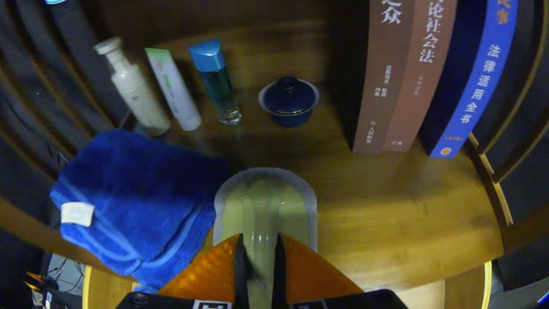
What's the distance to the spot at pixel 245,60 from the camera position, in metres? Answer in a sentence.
From the lens, the spot at pixel 245,60 is about 0.346 m away.
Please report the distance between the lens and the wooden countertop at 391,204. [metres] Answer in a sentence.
The camera sees the wooden countertop at 391,204 at a depth of 0.236 m.
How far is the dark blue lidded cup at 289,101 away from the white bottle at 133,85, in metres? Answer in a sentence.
The Euclidean distance from the dark blue lidded cup at 289,101 to the white bottle at 133,85 measures 0.205 m.
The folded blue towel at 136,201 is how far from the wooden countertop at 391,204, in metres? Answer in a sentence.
Taking depth into account, the wooden countertop at 391,204 and the folded blue towel at 136,201 are 0.255 m apart.
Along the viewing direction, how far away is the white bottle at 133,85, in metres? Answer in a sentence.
Looking through the camera, the white bottle at 133,85 is about 0.272 m away.
